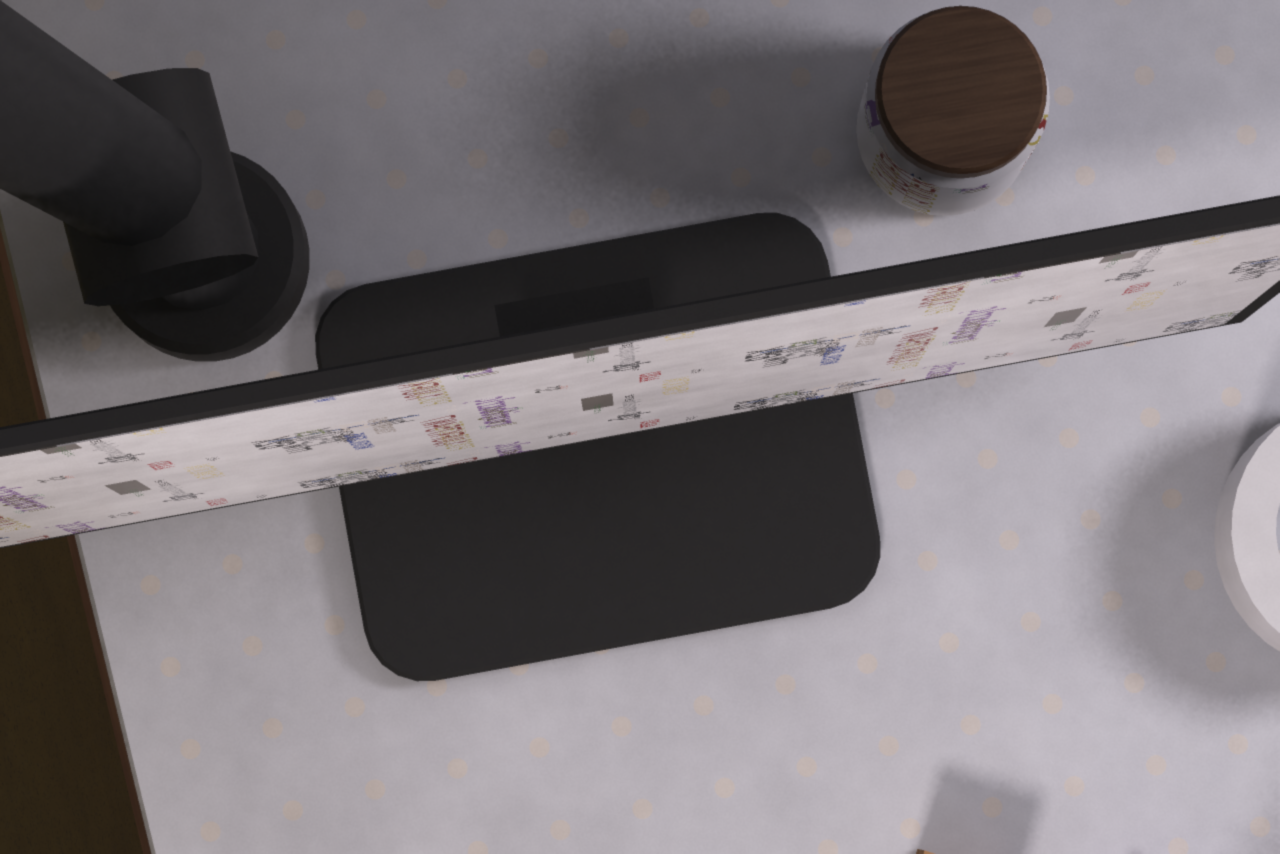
The z-distance from the camera to the spot at pixel (389, 530) is 160 centimetres.
A straight line from the jar at (952, 110) to the monitor at (637, 495) would be 21 centimetres long.
The depth of the jar at (952, 110) is 153 centimetres.
Taking depth into account, the spot at pixel (480, 423) and the spot at pixel (64, 538) are 110 centimetres apart.
Going straight from the spot at pixel (1268, 58) to the spot at pixel (633, 512) covers 33 centimetres.
Measured from the camera, the closer of the spot at pixel (633, 512) and the spot at pixel (480, 423) is the spot at pixel (480, 423).
The monitor at (637, 495) is at a depth of 160 centimetres.
Straight-line distance, the spot at pixel (389, 530) to the spot at pixel (697, 434): 14 centimetres.
